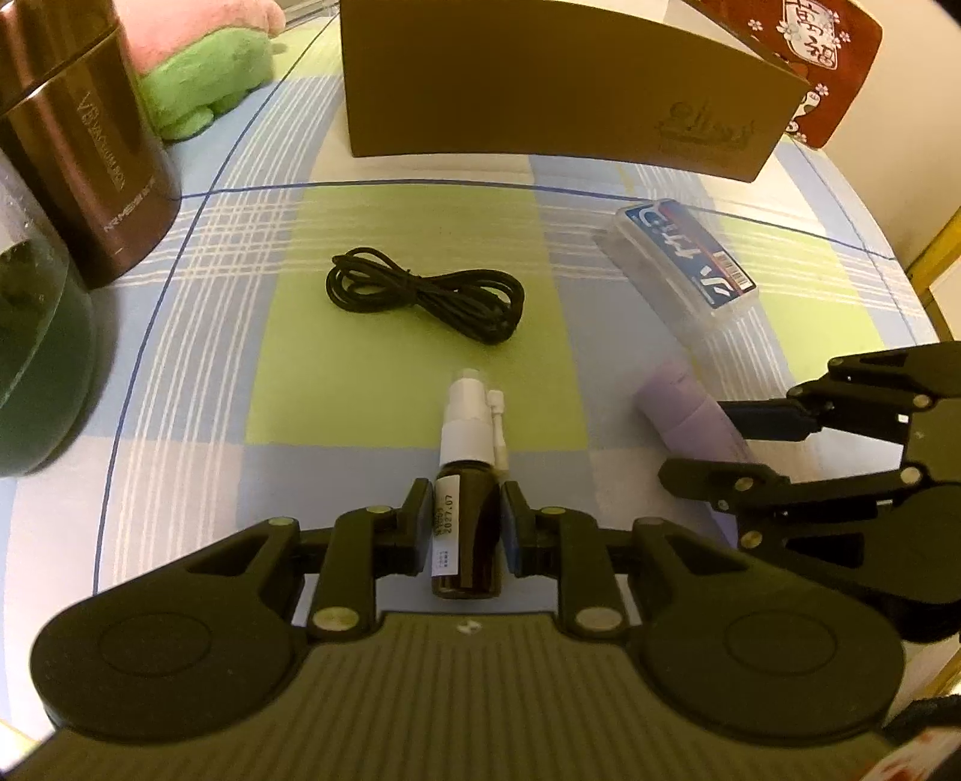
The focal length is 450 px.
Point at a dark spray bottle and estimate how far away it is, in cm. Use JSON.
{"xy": [465, 568], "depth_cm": 12.7}
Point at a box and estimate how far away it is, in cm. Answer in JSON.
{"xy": [525, 77], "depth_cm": 22.4}
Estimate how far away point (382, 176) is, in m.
0.260
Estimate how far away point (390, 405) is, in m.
0.189
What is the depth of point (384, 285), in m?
0.206
